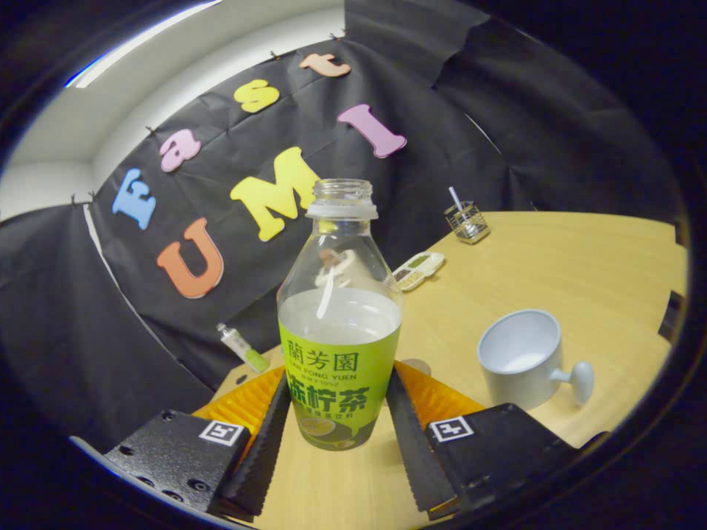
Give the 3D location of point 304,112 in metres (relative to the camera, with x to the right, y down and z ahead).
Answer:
(-0.186, -0.719, 0.755)

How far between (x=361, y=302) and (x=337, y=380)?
0.134 feet

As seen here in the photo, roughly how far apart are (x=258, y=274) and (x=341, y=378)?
789 millimetres

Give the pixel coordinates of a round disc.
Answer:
(414,365)

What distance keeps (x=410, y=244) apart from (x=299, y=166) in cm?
51.7

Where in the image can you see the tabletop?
(568,265)

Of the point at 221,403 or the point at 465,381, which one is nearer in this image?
the point at 221,403

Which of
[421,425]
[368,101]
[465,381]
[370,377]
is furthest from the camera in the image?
[368,101]

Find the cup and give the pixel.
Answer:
(520, 357)

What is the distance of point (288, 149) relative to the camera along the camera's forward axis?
2.542 feet

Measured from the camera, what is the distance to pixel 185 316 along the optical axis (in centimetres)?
76.1

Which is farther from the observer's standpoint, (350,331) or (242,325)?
(242,325)

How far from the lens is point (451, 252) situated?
0.681 m

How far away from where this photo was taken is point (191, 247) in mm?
771

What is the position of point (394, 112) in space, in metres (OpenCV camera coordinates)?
(0.180, -0.715, 0.766)

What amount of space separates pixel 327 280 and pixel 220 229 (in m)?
0.858

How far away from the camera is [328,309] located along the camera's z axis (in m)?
0.091

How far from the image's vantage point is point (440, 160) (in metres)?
0.798

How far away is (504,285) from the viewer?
351mm

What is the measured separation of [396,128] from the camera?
77.7cm
